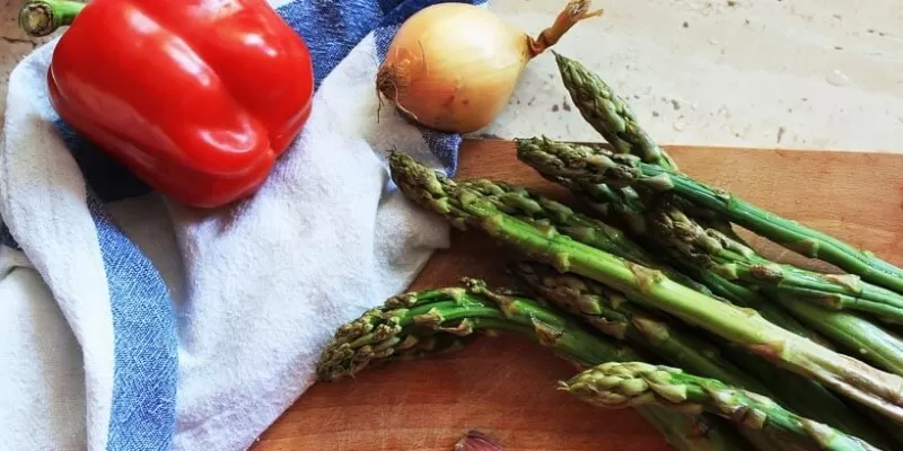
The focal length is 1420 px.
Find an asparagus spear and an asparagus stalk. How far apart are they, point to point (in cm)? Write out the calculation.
Asparagus spear: at (630, 323), depth ≈ 50.1 cm
Asparagus stalk: at (603, 237), depth ≈ 51.4 cm
Gap across the image ≈ 3.1 cm
Depth gap = 51.4 − 50.1 = 1.3 cm
Total distance = √(gap across the image² + depth gap²) = √(3.1² + 1.3²) = 3.4 cm
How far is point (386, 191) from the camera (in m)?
0.54
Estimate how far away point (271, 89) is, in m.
0.50
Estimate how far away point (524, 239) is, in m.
0.51
